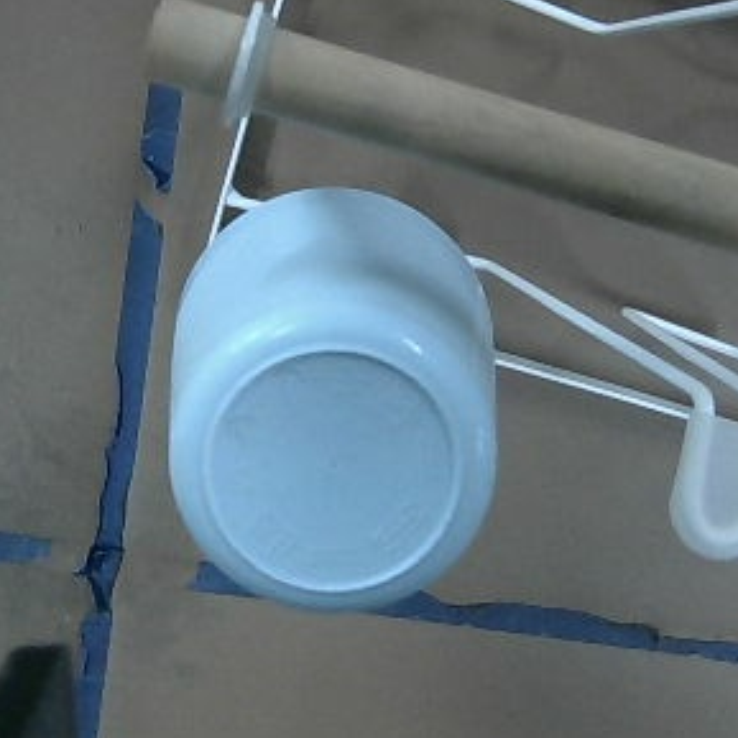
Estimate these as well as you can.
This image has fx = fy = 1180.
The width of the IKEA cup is 57 millimeters.
